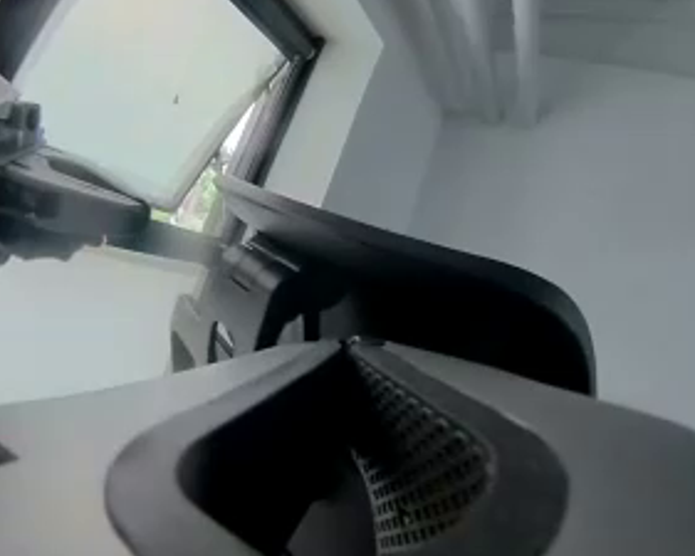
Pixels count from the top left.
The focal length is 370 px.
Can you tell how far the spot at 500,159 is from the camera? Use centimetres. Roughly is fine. Approximately 204 cm.
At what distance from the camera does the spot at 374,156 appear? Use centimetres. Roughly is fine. Approximately 147 cm.
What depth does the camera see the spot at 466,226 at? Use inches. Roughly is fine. Approximately 83 in.
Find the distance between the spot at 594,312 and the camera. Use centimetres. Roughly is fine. Approximately 187 cm.
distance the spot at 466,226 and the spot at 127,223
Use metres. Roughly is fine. Approximately 2.06 m.
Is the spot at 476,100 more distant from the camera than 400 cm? No.
